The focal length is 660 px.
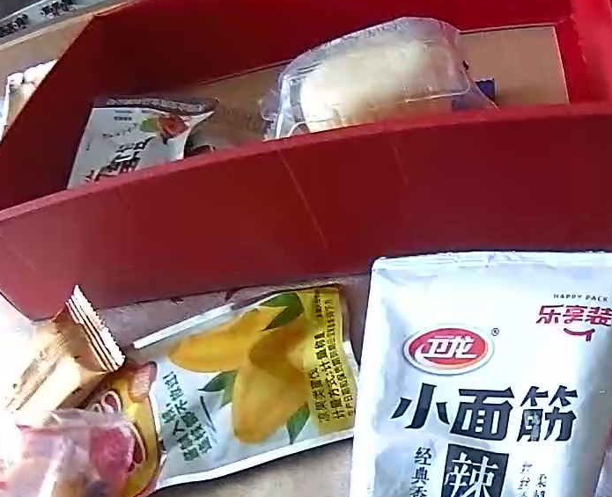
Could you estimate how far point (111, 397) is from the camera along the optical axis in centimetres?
24.6

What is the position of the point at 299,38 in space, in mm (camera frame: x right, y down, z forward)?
(-8, -124, 372)

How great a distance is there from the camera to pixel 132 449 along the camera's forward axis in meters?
0.226

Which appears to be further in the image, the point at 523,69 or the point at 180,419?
the point at 523,69

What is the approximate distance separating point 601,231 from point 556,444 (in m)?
0.116

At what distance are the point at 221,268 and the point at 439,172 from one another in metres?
0.098

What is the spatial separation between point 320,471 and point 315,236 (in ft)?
0.274

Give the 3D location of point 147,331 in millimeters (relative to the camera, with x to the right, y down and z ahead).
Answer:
(-68, 32, 274)

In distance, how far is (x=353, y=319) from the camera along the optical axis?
0.777ft

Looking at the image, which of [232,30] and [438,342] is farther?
[232,30]

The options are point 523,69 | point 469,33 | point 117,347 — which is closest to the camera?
point 117,347

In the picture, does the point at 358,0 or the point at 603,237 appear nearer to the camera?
the point at 603,237

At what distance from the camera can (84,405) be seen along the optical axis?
252 millimetres

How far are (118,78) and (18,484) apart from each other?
26.1cm

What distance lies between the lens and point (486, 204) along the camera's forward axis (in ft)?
0.695

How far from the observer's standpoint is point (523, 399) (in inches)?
4.95

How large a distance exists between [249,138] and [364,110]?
0.372 feet

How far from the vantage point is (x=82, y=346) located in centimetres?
25.9

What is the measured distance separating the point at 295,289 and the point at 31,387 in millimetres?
120

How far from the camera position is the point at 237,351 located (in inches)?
9.18

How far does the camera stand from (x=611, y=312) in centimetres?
12.6

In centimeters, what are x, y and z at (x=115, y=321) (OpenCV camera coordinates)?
(-8.6, 2.9, 28.5)

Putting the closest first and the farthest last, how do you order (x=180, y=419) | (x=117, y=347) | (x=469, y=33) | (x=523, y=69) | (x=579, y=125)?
(x=579, y=125) < (x=180, y=419) < (x=117, y=347) < (x=523, y=69) < (x=469, y=33)
